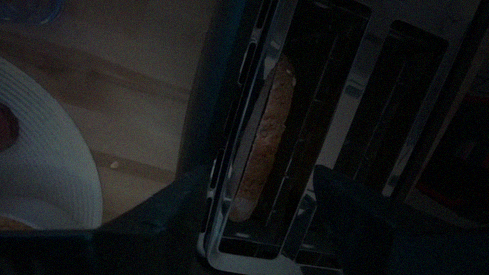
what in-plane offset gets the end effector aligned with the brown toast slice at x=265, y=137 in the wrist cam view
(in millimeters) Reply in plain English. The offset is 1 mm left and 19 mm up.
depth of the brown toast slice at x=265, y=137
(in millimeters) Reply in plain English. It's about 105 mm away.
